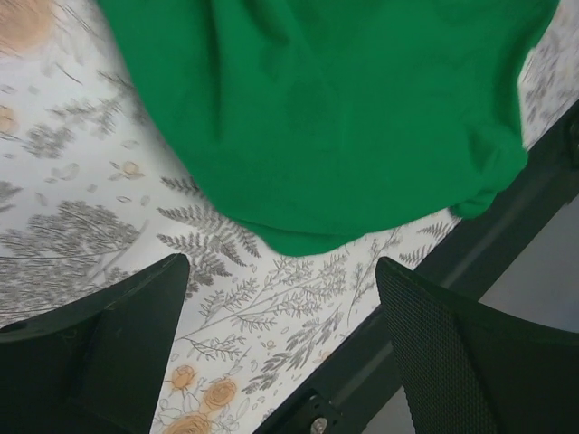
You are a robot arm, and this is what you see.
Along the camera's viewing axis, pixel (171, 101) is 199 mm out.
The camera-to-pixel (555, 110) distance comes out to 394 mm.
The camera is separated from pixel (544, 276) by 492 mm.
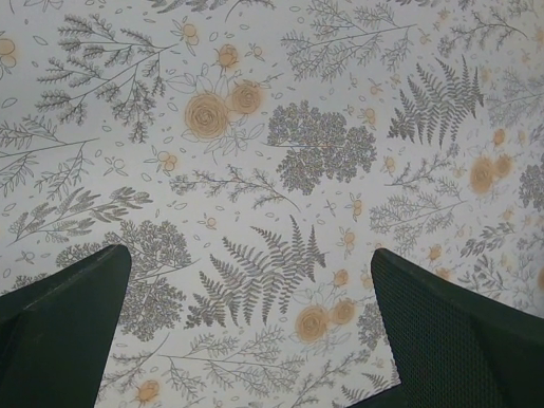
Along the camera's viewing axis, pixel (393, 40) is 442 mm out.
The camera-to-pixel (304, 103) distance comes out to 401 mm.
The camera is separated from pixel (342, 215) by 438 mm.
